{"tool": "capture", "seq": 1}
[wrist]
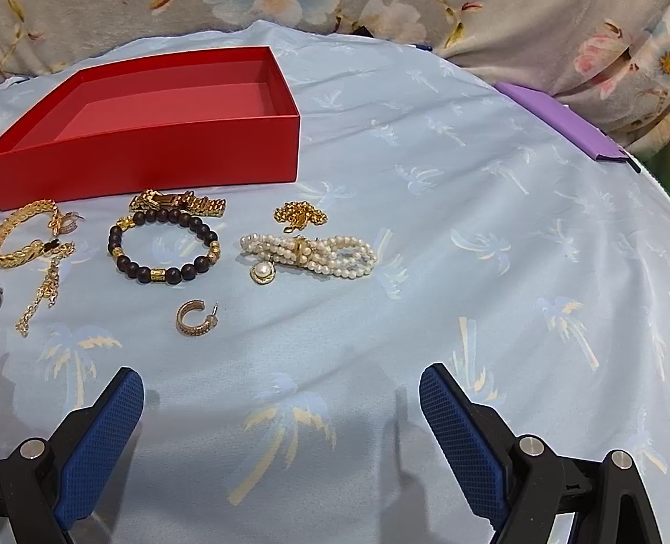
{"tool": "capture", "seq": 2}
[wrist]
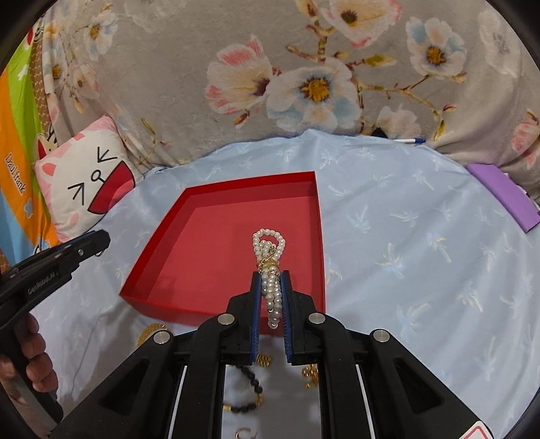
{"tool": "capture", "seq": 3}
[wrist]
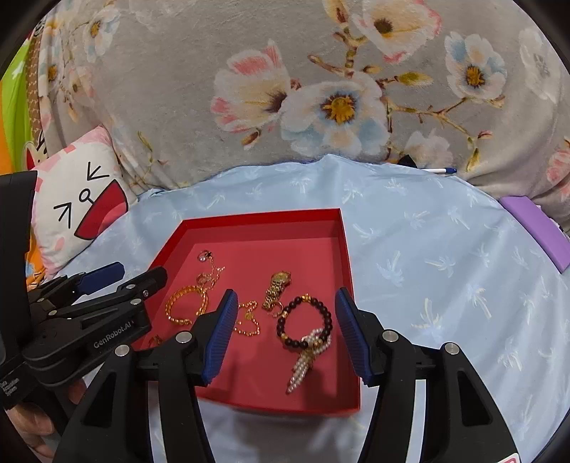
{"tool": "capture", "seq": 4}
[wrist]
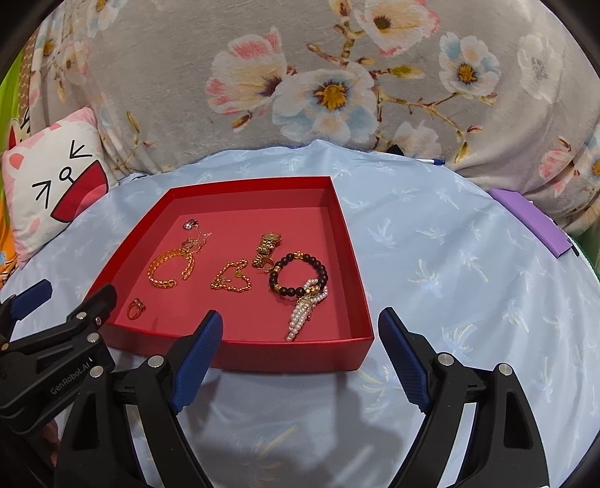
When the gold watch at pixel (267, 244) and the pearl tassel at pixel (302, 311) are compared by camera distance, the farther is the gold watch.
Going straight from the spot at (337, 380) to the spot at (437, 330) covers 10 cm.
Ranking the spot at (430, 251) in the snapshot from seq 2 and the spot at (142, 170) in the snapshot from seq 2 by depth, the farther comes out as the spot at (142, 170) in the snapshot from seq 2.
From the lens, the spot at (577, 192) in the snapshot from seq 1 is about 32 cm away.
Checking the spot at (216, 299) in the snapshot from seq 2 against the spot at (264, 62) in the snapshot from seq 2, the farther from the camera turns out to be the spot at (264, 62) in the snapshot from seq 2.
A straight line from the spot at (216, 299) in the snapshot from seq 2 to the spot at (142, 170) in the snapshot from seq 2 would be 62 cm long.
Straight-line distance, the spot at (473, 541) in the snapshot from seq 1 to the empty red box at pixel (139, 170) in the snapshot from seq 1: 27 cm.
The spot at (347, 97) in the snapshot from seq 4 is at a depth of 39 cm.
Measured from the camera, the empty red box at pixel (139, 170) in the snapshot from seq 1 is 21 cm away.
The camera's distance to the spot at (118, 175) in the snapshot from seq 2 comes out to 50 cm.
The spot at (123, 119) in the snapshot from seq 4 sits 39 cm from the camera.
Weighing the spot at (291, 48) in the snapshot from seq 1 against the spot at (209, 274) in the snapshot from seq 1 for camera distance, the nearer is the spot at (209, 274) in the snapshot from seq 1.
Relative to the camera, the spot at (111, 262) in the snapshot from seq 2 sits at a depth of 33 cm.
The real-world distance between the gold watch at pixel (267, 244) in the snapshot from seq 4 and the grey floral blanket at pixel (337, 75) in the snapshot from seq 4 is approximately 36 cm.
